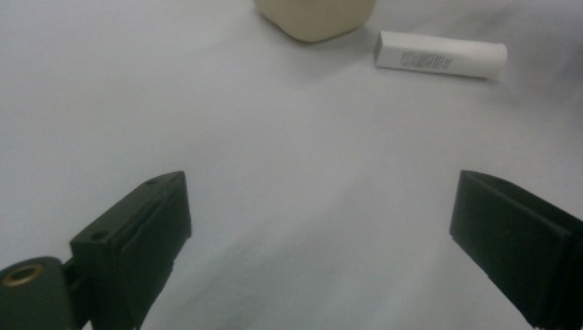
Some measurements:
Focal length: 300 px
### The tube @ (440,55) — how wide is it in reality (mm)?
Around 25 mm across.

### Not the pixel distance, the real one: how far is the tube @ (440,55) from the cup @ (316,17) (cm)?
Looks like 9.1 cm.

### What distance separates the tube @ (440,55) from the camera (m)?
0.208 m from the camera.

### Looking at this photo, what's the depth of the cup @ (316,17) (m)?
Around 0.204 m.

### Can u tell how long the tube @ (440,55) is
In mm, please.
About 92 mm.

